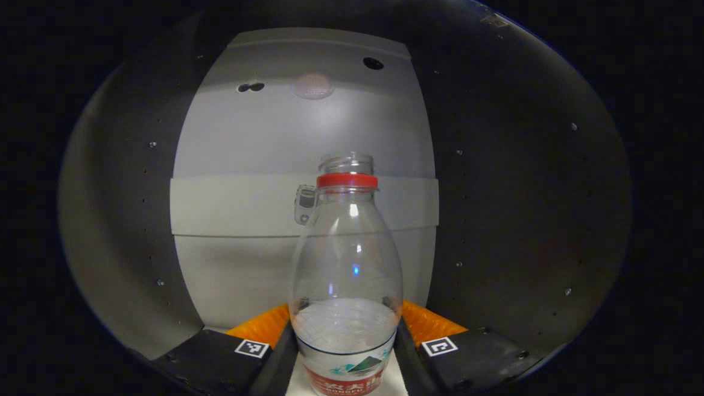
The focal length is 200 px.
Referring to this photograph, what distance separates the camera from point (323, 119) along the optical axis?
0.705 ft

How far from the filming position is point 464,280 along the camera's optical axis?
0.650 feet

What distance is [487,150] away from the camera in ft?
0.576

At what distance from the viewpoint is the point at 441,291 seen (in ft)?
0.772

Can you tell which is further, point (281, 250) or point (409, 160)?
point (409, 160)

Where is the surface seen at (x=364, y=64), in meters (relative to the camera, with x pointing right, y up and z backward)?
(0.024, 0.244, -0.239)

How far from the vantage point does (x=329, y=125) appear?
0.710 ft

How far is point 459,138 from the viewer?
216 mm

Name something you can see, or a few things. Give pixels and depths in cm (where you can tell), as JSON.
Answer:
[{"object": "clear plastic bottle", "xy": [345, 271]}, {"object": "cabinet", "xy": [261, 204], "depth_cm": 18.6}]

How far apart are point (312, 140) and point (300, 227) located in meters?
0.111

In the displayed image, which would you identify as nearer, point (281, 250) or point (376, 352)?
point (376, 352)

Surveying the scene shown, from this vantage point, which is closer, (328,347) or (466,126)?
(328,347)

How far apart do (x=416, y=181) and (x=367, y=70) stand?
20.9cm

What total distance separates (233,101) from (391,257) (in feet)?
0.849

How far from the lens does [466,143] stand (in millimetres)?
206

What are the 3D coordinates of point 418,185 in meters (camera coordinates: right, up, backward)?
(0.087, 0.020, -0.241)

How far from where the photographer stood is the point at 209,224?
17.0 cm

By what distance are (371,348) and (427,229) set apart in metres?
0.202
